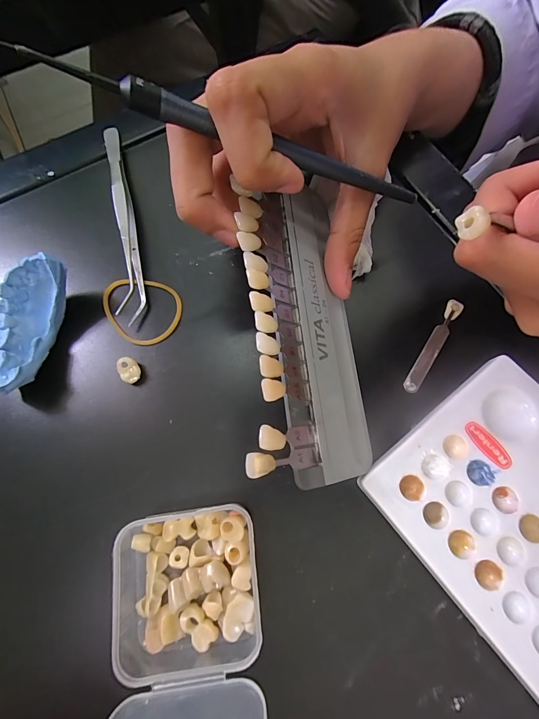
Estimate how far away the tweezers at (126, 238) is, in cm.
19.1
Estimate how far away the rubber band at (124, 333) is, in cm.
17.5
